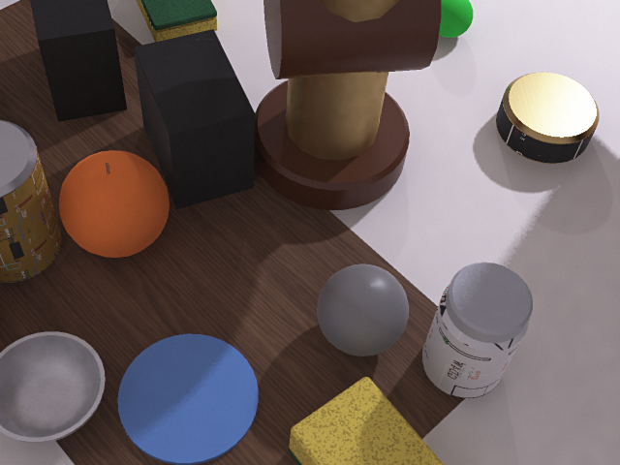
From the lens, the ball at <362, 310> is about 23.7 inches away.
Of the can at <546, 117> and point <86, 374>, the camera is farther from the can at <546, 117>.
The depth of the box at <196, 117> is 25.7 inches.
Point <313, 423> sits 22.8 inches from the camera.
From the look of it, point <155, 392> is 24.4 inches from the camera.
